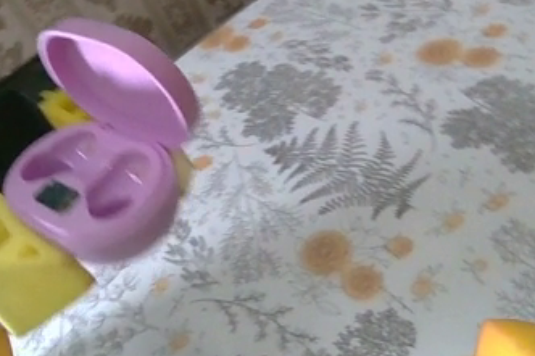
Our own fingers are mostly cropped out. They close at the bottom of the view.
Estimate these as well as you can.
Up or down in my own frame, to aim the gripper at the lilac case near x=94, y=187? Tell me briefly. You'd move down.
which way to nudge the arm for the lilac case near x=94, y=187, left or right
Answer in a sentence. Relative to the end effector, the lilac case falls on the left.
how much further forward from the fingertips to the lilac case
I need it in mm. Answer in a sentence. Measured along the approach axis, the fingertips are short of the lilac case by 84 mm.
